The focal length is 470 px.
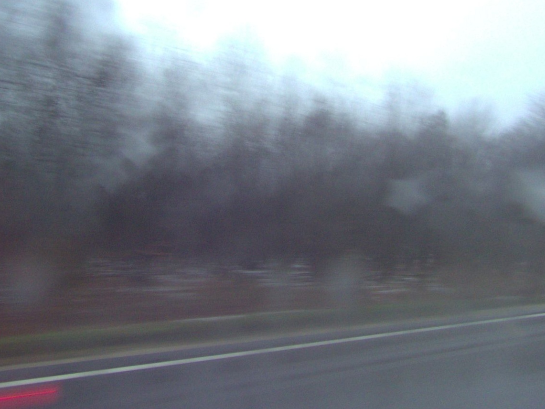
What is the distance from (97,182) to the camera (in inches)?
88.0

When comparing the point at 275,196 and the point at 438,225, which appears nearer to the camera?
the point at 275,196

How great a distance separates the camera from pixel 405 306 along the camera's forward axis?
9937 millimetres

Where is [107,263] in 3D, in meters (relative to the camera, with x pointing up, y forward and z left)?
(-0.27, 2.16, 0.79)

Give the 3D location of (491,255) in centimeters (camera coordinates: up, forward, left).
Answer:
(-192, 1900, -832)

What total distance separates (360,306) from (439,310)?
68.7 inches

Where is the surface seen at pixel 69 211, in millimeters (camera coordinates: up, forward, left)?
(-31, 2129, 957)

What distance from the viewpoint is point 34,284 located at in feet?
6.34

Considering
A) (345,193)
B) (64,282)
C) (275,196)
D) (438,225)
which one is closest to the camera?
(64,282)

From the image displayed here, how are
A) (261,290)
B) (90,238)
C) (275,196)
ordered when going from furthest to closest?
1. (275,196)
2. (261,290)
3. (90,238)

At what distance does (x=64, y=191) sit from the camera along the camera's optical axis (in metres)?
2.16

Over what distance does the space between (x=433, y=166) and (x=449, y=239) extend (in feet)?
9.35

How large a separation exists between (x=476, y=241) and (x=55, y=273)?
19.5 meters

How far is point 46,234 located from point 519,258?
33559mm

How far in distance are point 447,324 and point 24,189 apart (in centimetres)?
762

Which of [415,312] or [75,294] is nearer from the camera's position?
[75,294]

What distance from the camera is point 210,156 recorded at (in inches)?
660

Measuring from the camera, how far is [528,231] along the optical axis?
32.2 m

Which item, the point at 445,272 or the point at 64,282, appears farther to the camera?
the point at 445,272

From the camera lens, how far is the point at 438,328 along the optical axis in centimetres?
793

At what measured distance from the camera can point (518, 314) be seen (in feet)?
31.4

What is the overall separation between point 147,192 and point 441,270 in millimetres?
12198

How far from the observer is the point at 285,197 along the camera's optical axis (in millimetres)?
18814
